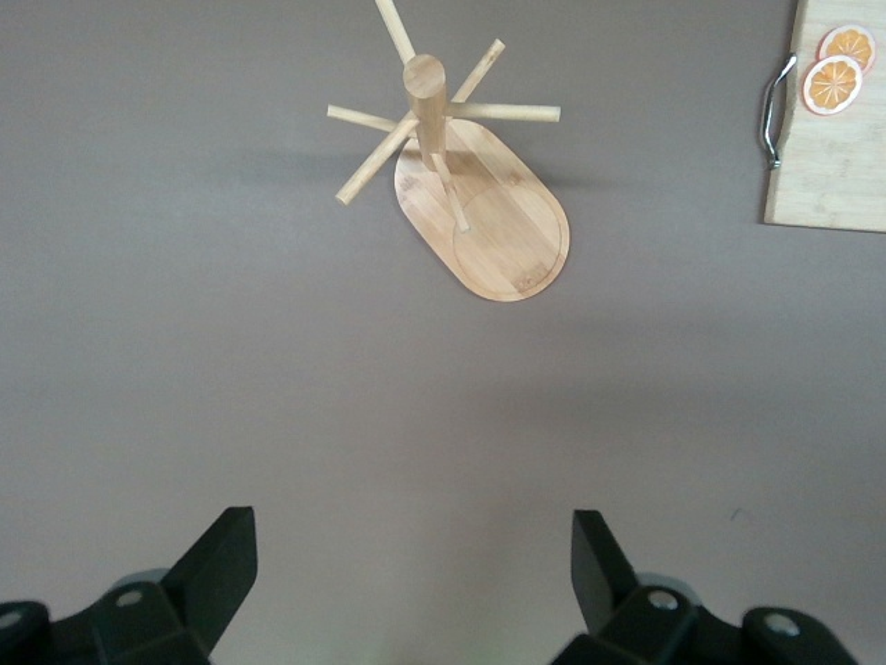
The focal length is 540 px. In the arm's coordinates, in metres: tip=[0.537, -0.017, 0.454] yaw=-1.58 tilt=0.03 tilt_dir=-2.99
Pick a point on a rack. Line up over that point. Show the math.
Rack: pixel (427, 82)
Where the gripper would land: (436, 345)
Error right in the picture ≈ 0.004 m
Error up in the picture ≈ 0.190 m
Picture right, in the arm's axes = (cos(yaw), sin(yaw)) = (cos(-1.58), sin(-1.58)) = (-0.009, -1.000)
Picture up, in the arm's axes = (-sin(yaw), cos(yaw)) = (1.000, -0.009)
Move = error right × picture right + error up × picture up = 0.004 × (-0.009, -1.000) + 0.190 × (1.000, -0.009) = (0.190, -0.006) m
New position = tip + move = (0.537, -0.017) + (0.190, -0.006) = (0.727, -0.023) m
Distance to move = √(0.190² + (-0.006)²) = 0.190 m
Lined up already (within 0.02 m)? 0.190 ≥ 0.02, so no
